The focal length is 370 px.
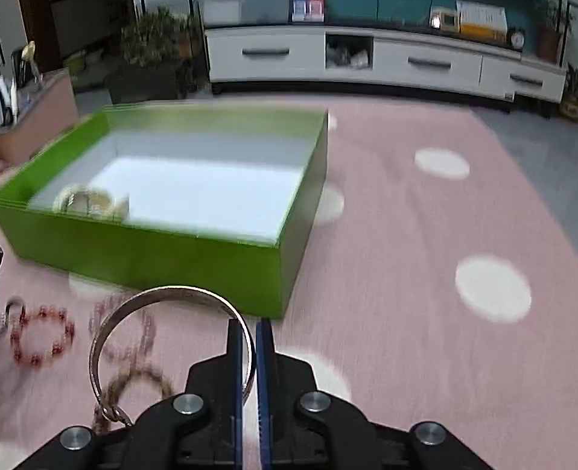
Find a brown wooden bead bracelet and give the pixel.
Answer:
[136,381]

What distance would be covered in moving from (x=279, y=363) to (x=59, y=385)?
0.644 ft

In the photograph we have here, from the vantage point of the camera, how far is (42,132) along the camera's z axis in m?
0.49

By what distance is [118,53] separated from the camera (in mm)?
3129

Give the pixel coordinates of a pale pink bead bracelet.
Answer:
(127, 326)

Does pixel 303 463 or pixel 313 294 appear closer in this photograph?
pixel 303 463

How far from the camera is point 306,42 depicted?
1652mm

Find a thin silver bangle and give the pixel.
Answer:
(160, 320)

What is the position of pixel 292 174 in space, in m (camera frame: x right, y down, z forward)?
(0.004, -0.065, 0.396)

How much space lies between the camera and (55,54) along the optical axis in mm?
2202

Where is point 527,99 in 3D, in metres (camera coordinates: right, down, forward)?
(1.468, -0.807, 1.805)

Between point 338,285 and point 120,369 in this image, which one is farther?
point 338,285

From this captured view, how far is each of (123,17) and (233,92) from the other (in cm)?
245.3

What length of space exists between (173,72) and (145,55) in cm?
34.4

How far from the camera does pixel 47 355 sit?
8.60 inches

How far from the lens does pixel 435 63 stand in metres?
1.65

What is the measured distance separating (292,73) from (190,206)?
5.328 feet

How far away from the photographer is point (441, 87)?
173.3 centimetres

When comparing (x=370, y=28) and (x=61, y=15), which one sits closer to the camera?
(x=370, y=28)

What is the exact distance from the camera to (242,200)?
360mm
